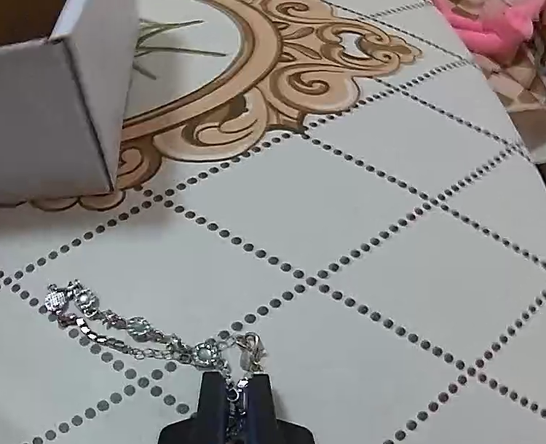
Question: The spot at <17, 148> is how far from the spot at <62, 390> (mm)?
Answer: Approx. 80 mm

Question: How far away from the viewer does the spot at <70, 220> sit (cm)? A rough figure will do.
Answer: Approx. 15 cm

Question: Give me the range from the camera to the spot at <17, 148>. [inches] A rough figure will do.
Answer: Approx. 5 in

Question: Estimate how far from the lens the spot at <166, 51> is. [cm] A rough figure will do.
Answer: Approx. 21 cm

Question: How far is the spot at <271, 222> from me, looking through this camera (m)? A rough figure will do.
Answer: Approx. 0.16 m

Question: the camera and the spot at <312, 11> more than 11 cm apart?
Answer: Yep

